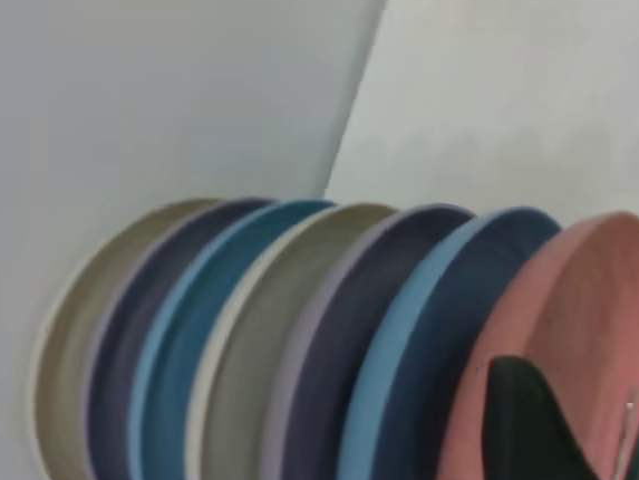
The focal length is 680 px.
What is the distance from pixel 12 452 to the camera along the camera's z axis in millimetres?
420

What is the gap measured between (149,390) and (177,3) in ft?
0.837

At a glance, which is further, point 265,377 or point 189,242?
point 189,242

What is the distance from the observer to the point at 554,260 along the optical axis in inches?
8.79

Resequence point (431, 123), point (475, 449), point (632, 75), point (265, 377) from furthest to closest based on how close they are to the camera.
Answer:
point (431, 123)
point (632, 75)
point (265, 377)
point (475, 449)

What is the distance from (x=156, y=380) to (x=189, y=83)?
0.230m

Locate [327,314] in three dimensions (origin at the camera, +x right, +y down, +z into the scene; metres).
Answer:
(0.003, 0.027, 0.249)

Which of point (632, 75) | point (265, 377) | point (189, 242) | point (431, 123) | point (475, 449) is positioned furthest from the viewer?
point (431, 123)

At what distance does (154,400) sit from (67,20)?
22.6cm

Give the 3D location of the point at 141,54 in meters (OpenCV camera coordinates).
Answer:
(-0.109, -0.113, 0.425)

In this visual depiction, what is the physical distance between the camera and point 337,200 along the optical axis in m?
0.519

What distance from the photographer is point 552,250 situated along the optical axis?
0.230m

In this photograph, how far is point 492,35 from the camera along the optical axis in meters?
0.470

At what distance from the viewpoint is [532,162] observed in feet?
1.418

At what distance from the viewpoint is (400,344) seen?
227 millimetres

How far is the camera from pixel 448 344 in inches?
9.75

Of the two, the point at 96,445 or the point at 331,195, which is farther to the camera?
the point at 331,195

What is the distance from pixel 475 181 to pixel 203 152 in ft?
0.610

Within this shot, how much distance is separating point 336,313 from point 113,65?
0.245 meters

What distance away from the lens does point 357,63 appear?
1.763 ft

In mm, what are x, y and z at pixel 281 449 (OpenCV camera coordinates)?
(-13, 72, 234)

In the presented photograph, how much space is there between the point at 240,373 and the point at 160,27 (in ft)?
0.826

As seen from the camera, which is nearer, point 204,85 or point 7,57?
point 7,57
